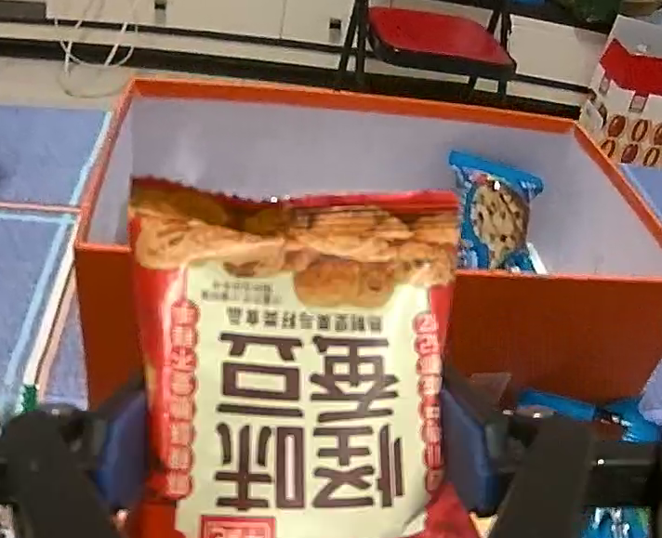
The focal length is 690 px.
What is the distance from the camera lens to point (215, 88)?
1.300 feet

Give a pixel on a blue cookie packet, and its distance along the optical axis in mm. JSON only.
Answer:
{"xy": [494, 216], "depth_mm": 429}

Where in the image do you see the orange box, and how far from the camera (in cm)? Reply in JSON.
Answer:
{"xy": [569, 326], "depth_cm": 30.7}

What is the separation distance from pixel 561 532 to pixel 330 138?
37.0cm

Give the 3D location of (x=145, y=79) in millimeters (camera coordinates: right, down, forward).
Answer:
(-109, -110, 387)

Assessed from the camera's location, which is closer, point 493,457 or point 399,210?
point 493,457

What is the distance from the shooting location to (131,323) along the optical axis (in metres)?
0.278

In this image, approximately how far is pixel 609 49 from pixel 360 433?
1.655m

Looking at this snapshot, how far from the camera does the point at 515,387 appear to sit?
0.329m

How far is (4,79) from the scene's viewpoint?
1464 mm

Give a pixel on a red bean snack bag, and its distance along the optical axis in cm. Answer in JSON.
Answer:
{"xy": [299, 373], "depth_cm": 14.0}

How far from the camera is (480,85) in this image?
5.461 feet

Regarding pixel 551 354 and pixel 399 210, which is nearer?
pixel 399 210

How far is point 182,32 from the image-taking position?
153.4 centimetres

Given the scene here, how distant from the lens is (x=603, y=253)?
393mm

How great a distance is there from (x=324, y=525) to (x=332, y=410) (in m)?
0.023

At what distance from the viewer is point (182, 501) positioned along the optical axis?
12.8 cm

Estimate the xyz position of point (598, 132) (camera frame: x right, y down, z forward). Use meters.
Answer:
(0.655, -0.324, 1.585)

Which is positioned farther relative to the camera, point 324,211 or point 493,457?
point 324,211

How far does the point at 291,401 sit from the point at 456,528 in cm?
4.2
